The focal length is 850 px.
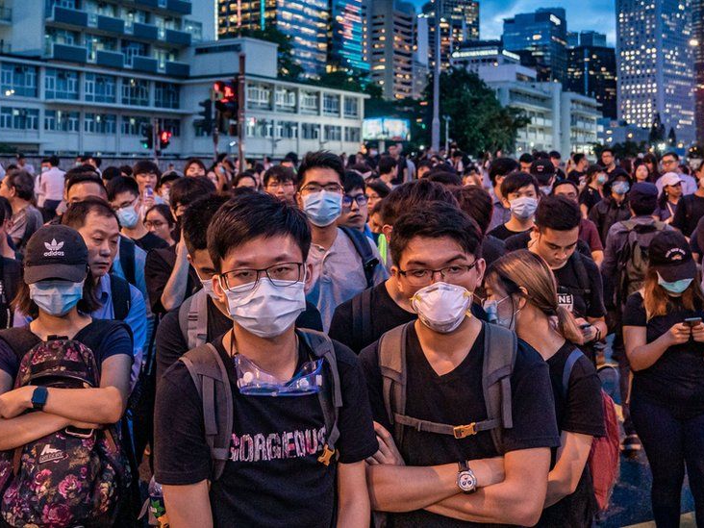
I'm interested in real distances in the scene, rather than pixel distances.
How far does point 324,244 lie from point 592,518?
238 centimetres

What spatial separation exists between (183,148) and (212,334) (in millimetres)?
66709

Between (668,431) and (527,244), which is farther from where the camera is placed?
(527,244)

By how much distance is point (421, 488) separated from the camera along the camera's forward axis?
2902 millimetres

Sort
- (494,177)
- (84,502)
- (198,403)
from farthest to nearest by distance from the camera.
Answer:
(494,177) > (84,502) > (198,403)

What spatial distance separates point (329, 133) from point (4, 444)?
74283mm

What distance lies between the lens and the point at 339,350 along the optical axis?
9.26 feet

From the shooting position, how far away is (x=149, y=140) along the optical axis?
3003 cm

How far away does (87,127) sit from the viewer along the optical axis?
2379 inches

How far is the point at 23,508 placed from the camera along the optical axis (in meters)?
3.33

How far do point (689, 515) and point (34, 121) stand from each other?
187 ft

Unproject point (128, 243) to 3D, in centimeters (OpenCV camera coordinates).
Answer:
(-165, -15, 631)

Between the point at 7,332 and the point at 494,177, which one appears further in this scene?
the point at 494,177

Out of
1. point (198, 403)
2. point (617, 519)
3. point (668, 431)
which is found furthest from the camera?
point (617, 519)

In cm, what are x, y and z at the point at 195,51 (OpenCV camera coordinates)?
(-1262, -1717, 6902)

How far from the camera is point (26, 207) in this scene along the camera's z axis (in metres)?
8.88

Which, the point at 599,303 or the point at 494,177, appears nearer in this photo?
the point at 599,303

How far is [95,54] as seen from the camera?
2377 inches

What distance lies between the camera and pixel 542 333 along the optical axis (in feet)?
11.6

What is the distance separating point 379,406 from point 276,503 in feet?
1.79

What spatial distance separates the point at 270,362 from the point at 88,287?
6.15 feet

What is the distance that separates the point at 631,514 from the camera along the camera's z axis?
225 inches

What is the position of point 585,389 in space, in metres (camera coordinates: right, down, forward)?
(0.92, 0.49, 3.35)
